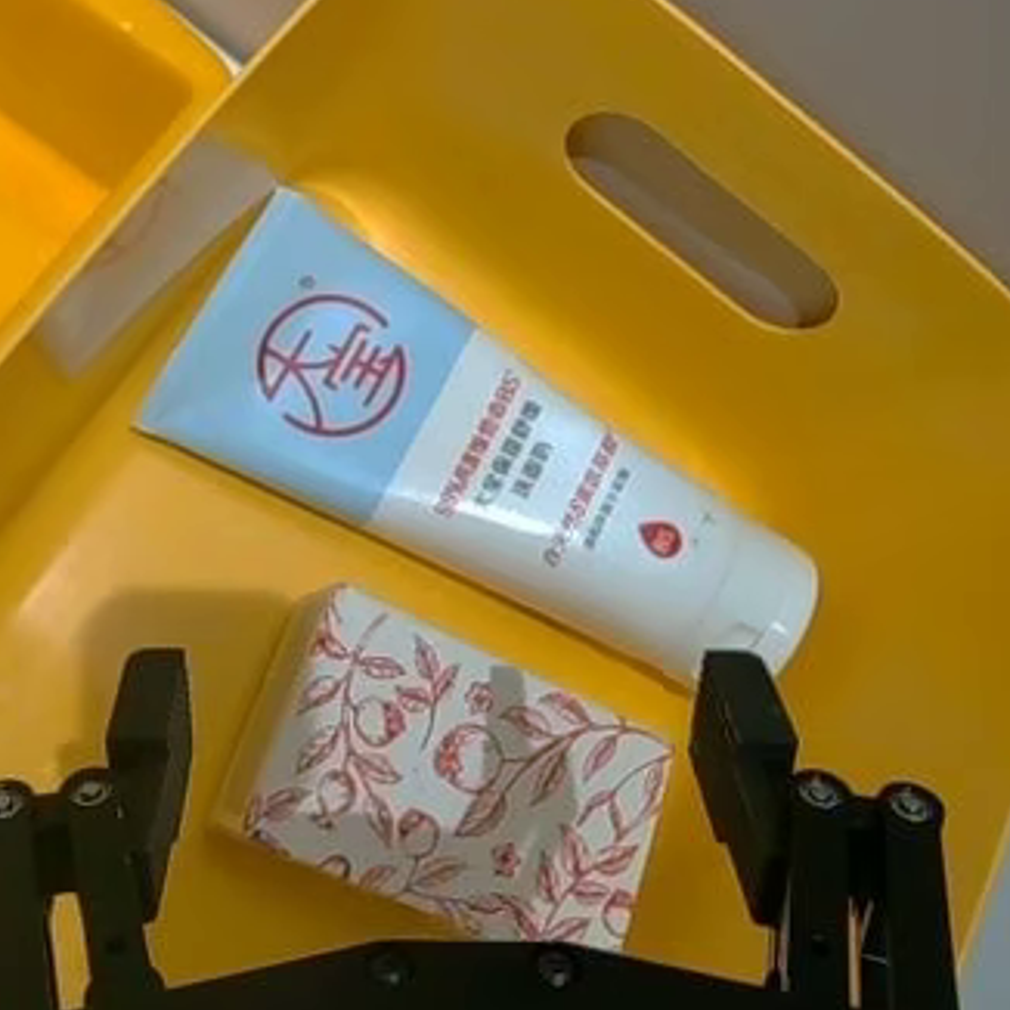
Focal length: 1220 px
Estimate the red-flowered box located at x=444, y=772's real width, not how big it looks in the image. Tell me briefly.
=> Approximately 6.0 centimeters.
